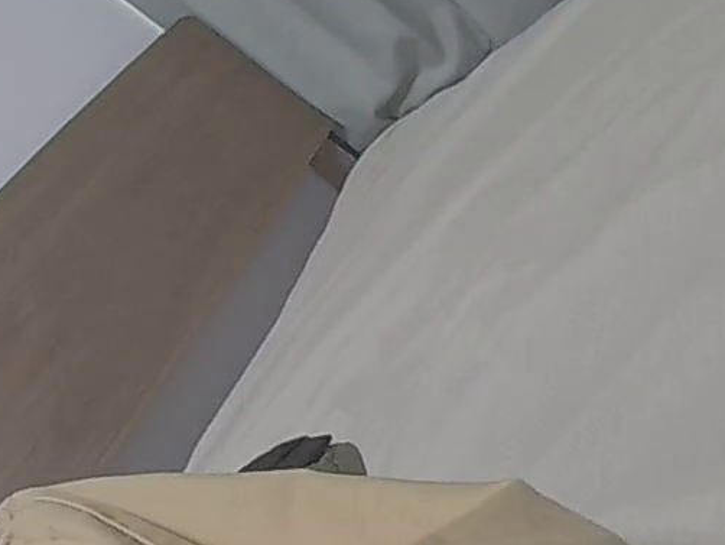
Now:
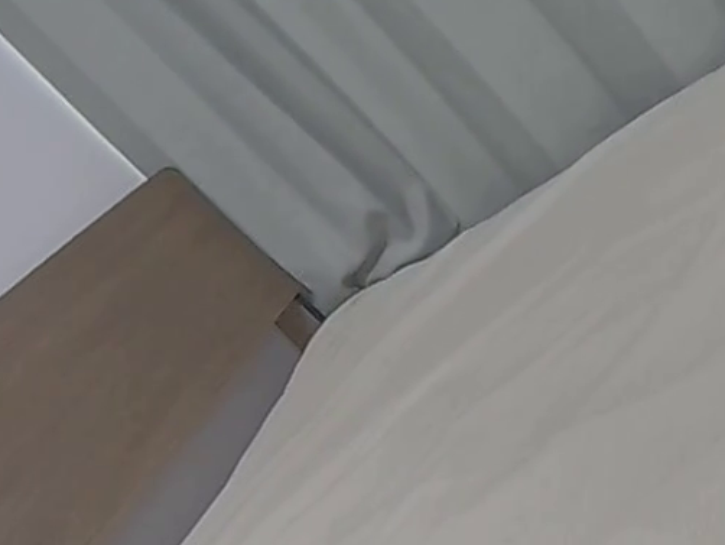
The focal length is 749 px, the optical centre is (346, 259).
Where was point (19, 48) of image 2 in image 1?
out of view
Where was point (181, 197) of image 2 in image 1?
[203, 45]
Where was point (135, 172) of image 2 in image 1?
[152, 25]
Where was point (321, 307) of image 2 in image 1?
[355, 143]
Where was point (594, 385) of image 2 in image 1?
[651, 158]
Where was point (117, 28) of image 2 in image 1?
out of view
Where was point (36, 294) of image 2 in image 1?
[67, 153]
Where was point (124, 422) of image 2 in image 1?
[169, 272]
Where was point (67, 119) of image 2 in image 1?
out of view
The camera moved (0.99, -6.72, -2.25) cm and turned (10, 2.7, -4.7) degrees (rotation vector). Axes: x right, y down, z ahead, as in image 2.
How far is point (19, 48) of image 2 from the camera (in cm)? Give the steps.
Match in image 1: out of view, so can't triangulate
Depth ≈ 151.3 cm
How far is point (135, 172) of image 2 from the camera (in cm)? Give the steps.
Match in image 1: (152, 25)
Lens distortion: too large to triangulate
Depth ≈ 158.1 cm
